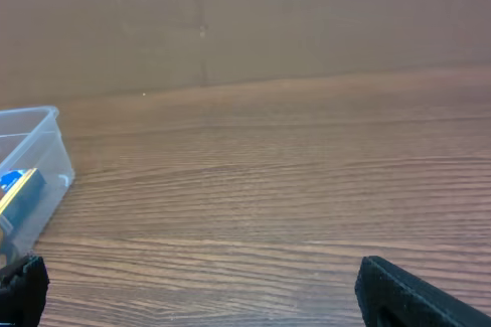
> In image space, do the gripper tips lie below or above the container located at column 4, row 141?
The gripper tips appear below the container located at column 4, row 141 in the image.
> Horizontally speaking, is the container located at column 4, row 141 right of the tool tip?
no
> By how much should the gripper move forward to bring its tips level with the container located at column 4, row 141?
The container located at column 4, row 141 is 331 mm ahead.
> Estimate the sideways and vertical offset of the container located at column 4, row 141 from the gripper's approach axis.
It's 262 mm to the left and 94 mm down.
